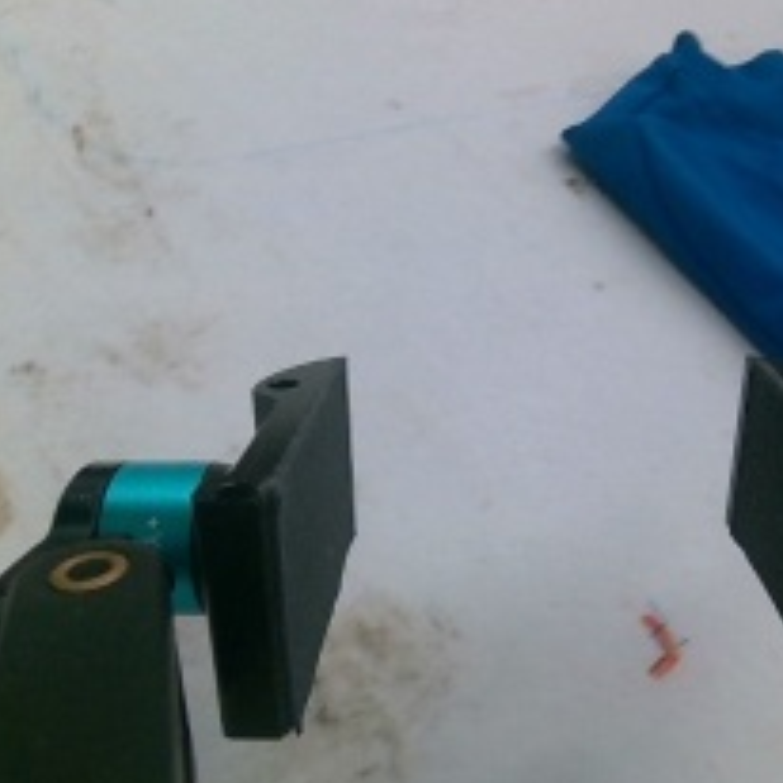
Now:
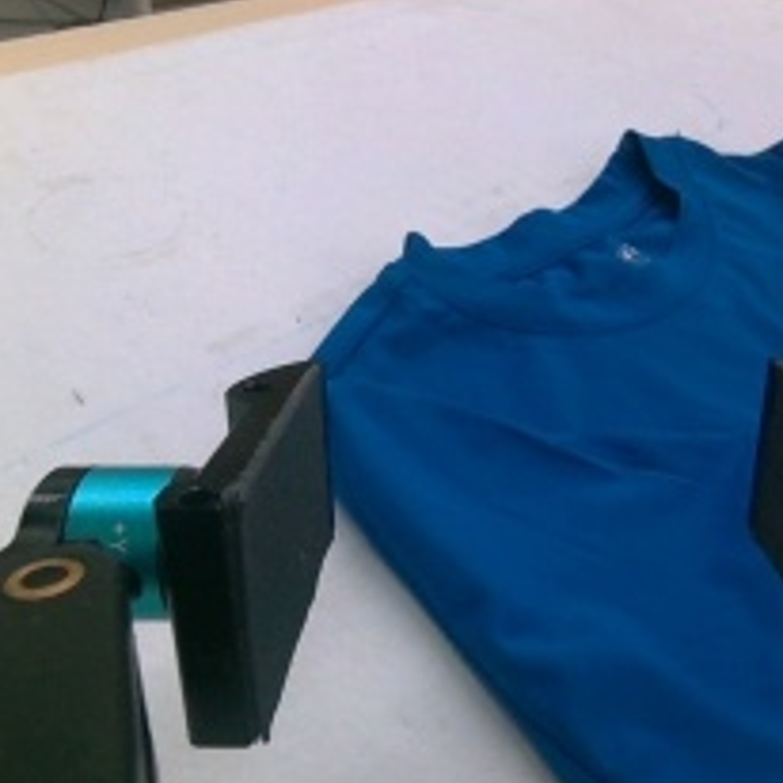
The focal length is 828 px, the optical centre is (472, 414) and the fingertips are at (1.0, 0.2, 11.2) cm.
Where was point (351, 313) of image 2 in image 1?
[629, 86]
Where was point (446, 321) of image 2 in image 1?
[712, 111]
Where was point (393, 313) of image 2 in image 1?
[668, 93]
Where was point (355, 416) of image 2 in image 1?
[663, 147]
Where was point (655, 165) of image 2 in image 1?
out of view
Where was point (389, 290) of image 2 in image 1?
[665, 73]
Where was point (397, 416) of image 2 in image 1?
[694, 158]
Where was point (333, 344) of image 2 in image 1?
[617, 106]
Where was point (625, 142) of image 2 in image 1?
out of view
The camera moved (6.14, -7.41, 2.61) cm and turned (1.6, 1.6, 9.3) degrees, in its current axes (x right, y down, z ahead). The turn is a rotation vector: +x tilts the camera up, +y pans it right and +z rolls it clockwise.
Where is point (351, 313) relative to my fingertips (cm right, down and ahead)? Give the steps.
In image 1: (629, 86)
Lens distortion: small
Corrected for the turn = (629, 86) rotated by (-1.6, -1.6, -9.3) degrees = (551, 95)
Disparity in y = 95 − 313 = -218 px
Pixels from centre = 95 − 414 = -319 px
Depth = (focal length × move down − pixels from centre × move ahead) / disparity = (828 × (-7.41) − (-319) × 2.61) / (-218) = (-6135.48 − (-832.59)) / (-218) = -5302.89 / (-218) = 24.3 cm
Right of the camera = (x − centre x) × depth / focal length = (351 − 472) × 24.3 / 828 = -3.6 cm
Down from the camera = (y − centre y) × depth / focal length = (313 − 414) × 24.3 / 828 = -3.0 cm
From the fingertips = (right, down, depth) − fingertips = (-3.6, -3.0, 24.3) − (1.0, 0.2, 11.2) = (-4.6, -3.2, 13.1) cm
If I closed now, would that point be between the fingertips? no
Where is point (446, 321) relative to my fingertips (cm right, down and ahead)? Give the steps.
In image 1: (712, 111)
Lens distortion: small
Corrected for the turn = (712, 111) rotated by (-1.6, -1.6, -9.3) degrees = (636, 107)
Disparity in y = 107 − 321 = -214 px
Pixels from centre = 107 − 414 = -307 px
Depth = (focal length × move down − pixels from centre × move ahead) / disparity = (828 × (-7.41) − (-307) × 2.61) / (-214) = (-6135.48 − (-801.27)) / (-214) = -5334.21 / (-214) = 24.9 cm
Right of the camera = (x − centre x) × depth / focal length = (446 − 472) × 24.9 / 828 = -0.8 cm
Down from the camera = (y − centre y) × depth / focal length = (321 − 414) × 24.9 / 828 = -2.8 cm
From the fingertips = (right, down, depth) − fingertips = (-0.8, -2.8, 24.9) − (1.0, 0.2, 11.2) = (-1.8, -3.0, 13.7) cm
If I closed now, would that point be between the fingertips? no
